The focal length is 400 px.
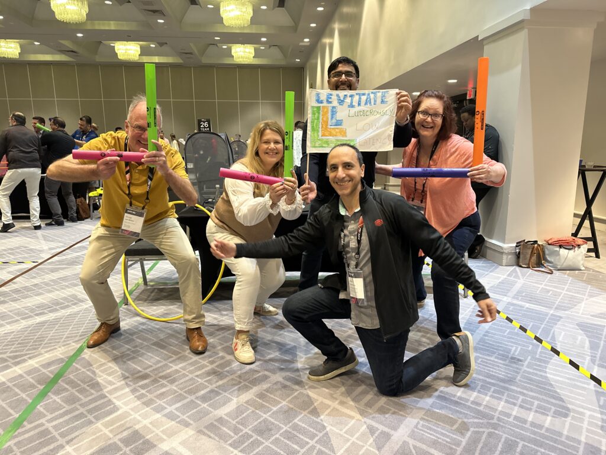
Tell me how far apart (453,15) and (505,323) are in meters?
3.95

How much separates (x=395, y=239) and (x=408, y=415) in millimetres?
807

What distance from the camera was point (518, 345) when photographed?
2.50 meters

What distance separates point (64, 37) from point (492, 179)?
13299 mm

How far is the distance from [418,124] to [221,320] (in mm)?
1901

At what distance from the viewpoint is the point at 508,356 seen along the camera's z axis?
7.75 feet

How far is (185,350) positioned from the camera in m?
2.50

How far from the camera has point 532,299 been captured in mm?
3285

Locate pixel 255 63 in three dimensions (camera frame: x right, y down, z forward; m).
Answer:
(-1.76, -6.13, 15.02)

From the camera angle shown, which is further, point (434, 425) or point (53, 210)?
point (53, 210)

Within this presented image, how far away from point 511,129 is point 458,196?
243 cm

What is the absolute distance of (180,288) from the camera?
257cm

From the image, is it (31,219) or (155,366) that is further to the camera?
(31,219)

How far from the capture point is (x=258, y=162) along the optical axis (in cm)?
245

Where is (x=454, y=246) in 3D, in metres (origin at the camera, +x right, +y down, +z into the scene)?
(0.86, 0.11, 2.27)

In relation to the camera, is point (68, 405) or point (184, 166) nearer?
point (68, 405)

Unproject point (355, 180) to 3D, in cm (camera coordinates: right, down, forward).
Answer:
(24, -22, 186)

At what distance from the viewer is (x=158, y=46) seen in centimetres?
1411

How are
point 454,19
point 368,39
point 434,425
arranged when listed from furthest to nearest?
point 368,39
point 454,19
point 434,425

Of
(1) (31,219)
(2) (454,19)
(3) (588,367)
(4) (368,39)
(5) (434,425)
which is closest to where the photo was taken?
(5) (434,425)

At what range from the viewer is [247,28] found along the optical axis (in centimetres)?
1112

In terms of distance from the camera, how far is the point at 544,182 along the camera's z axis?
14.0ft

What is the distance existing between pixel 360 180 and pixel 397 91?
0.61m
